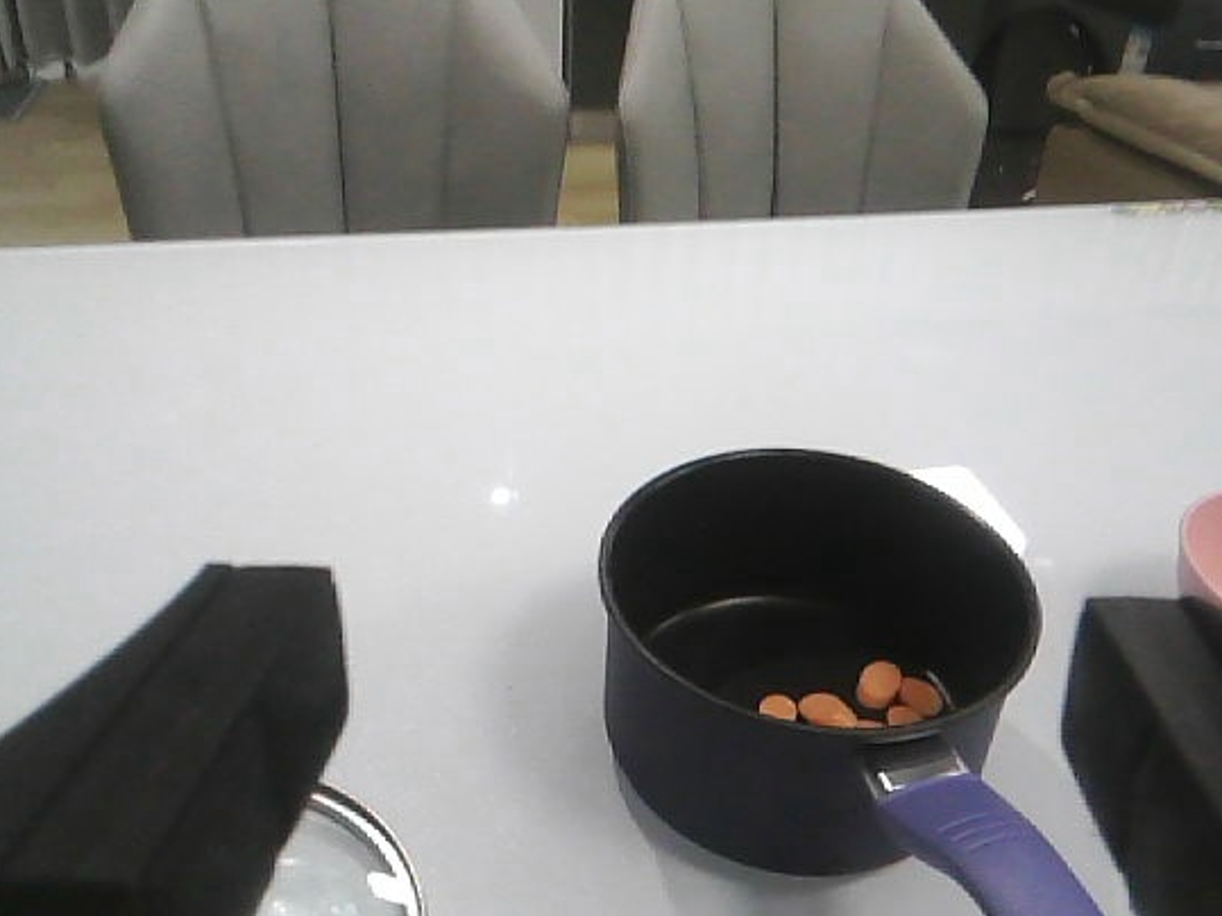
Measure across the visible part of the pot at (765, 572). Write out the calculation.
True span: about 14.1 cm
Opposite edges: (646, 803), (1004, 700)
Apparent span = sqrt((1004 - 646)^2 + (803 - 700)^2) = 373 px
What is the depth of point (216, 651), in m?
0.09
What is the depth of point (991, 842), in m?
0.33
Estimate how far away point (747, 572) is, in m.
0.52
